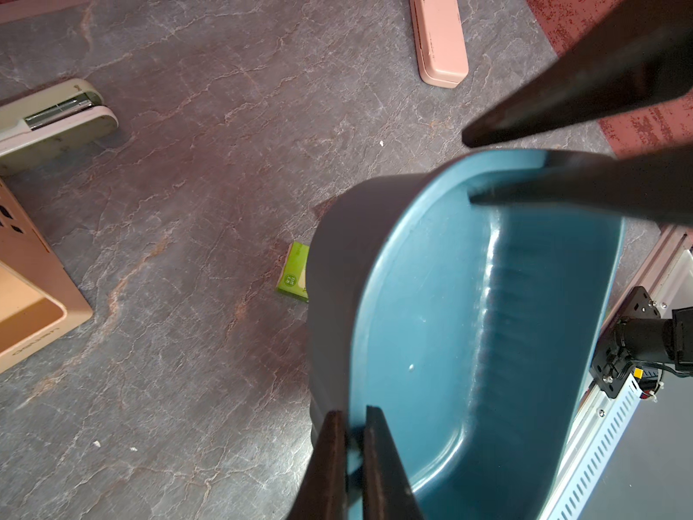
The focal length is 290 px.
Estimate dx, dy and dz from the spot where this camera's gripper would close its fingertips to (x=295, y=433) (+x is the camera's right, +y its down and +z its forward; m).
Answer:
(-0.057, 0.122, 0.218)

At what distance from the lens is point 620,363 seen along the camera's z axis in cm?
45.8

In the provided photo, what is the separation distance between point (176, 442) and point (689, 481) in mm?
787

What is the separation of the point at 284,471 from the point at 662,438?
2.038 feet

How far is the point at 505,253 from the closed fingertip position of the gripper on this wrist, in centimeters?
14.6

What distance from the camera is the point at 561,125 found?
0.358 ft

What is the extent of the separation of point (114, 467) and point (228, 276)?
0.182 meters

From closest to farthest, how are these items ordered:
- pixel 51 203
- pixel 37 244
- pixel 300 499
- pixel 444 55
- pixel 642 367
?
pixel 300 499, pixel 37 244, pixel 51 203, pixel 444 55, pixel 642 367

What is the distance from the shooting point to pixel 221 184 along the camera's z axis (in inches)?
12.95

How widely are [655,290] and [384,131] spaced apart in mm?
586

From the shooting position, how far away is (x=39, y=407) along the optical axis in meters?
0.256

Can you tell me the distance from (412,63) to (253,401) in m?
0.479

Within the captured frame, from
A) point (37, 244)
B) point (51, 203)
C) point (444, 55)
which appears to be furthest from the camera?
point (444, 55)

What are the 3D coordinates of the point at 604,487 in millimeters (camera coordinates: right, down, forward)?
(383, 316, 425)

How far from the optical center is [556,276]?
0.172m

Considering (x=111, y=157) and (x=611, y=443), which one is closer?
(x=111, y=157)

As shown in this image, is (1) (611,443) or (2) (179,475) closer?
(2) (179,475)

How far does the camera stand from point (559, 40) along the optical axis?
586 millimetres

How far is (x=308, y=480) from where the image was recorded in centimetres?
6.6

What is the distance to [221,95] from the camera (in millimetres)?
344

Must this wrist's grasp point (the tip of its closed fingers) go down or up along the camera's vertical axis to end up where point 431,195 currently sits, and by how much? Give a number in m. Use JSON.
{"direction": "up", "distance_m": 0.066}

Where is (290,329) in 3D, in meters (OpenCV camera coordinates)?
(-0.062, 0.073, 0.328)

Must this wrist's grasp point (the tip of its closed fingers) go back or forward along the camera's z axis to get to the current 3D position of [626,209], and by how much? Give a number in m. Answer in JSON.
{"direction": "back", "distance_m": 0.017}

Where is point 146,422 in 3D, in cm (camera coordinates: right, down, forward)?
(-18.6, 14.1, 27.7)

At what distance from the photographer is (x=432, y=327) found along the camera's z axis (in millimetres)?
177

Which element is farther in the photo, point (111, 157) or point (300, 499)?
point (111, 157)

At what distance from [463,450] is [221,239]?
0.951ft
